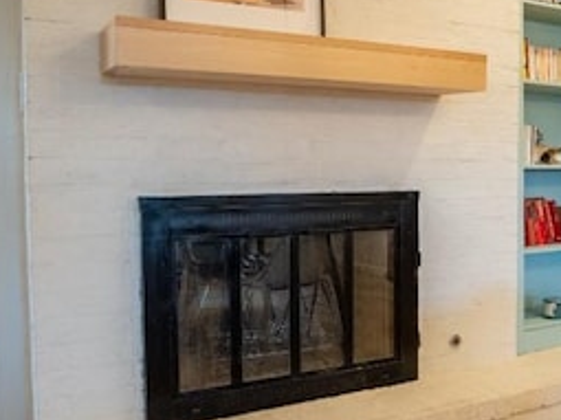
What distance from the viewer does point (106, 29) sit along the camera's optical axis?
2127 mm

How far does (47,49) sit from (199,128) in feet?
1.58

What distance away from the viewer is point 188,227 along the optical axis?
2.27m

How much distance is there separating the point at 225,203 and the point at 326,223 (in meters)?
0.37

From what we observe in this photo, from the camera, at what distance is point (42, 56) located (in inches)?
86.8

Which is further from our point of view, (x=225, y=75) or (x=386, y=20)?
(x=386, y=20)

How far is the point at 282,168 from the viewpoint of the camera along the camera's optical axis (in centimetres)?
244

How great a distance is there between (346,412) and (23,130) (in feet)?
4.52

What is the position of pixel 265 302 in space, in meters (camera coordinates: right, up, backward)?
(-0.04, -0.32, -2.42)

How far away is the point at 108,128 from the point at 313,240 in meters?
0.75

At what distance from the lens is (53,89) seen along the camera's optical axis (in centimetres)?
222

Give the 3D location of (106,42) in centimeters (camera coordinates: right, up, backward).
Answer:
(-48, 49, -212)

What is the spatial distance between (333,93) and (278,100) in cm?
20

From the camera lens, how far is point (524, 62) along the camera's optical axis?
291cm

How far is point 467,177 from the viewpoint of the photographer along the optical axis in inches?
105

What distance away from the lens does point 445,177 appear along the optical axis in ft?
8.67

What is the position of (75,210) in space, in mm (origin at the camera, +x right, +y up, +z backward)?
(-589, 4, -2252)

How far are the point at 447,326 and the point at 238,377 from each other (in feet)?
2.79

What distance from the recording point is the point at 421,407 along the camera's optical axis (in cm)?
229
